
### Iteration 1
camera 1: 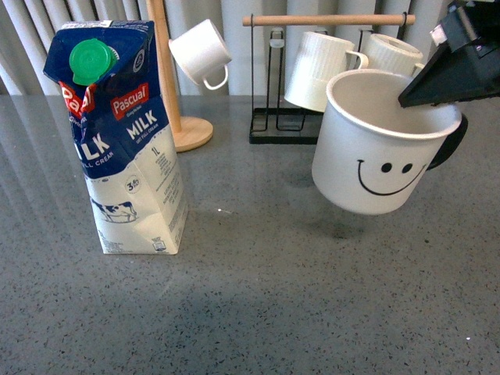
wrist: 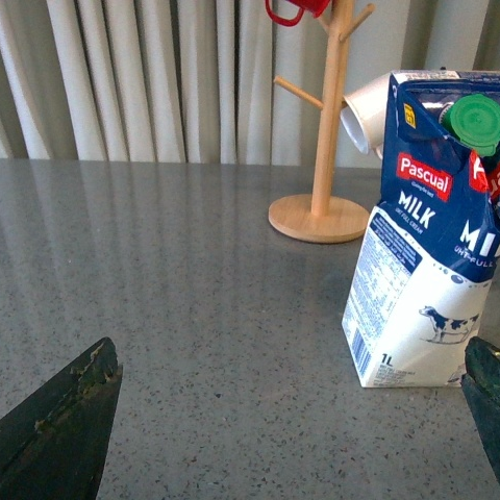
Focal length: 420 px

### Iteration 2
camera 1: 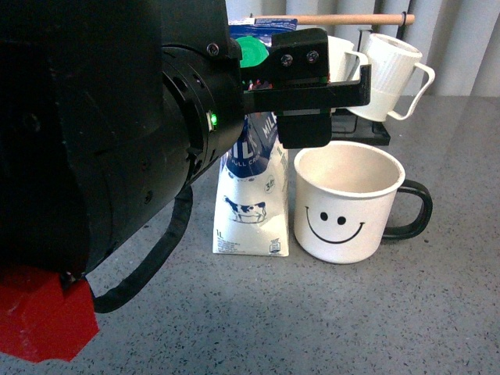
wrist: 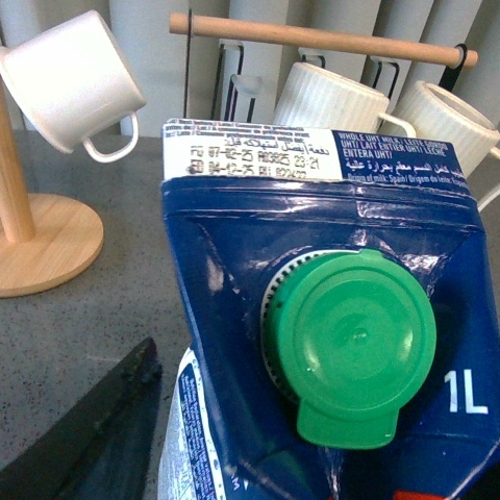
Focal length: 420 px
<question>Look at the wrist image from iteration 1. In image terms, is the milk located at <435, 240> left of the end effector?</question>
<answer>nope</answer>
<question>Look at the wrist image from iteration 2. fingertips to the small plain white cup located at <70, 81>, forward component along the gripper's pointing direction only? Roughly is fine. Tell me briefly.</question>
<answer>Roughly 189 mm ahead of the tips.</answer>
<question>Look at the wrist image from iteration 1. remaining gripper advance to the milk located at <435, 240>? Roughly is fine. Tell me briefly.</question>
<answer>The milk located at <435, 240>: 127 mm.</answer>
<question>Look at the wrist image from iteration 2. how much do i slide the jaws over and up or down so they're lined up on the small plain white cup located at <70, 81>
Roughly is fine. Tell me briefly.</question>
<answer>Move the gripper 113 mm left and 36 mm up.</answer>
